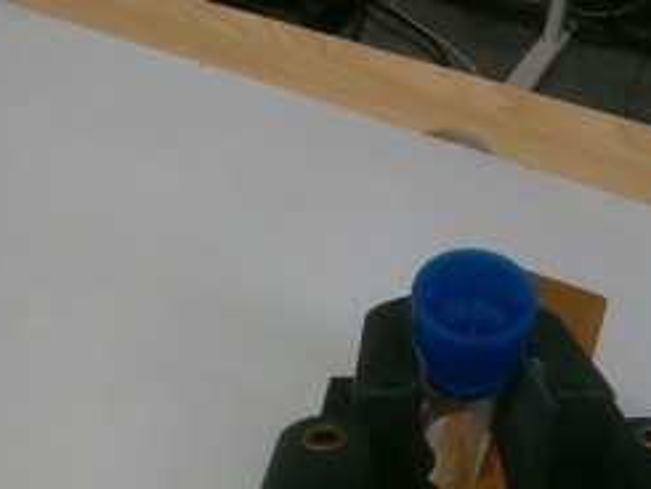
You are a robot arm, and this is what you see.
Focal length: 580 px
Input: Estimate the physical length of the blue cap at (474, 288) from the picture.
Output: 2.2 cm
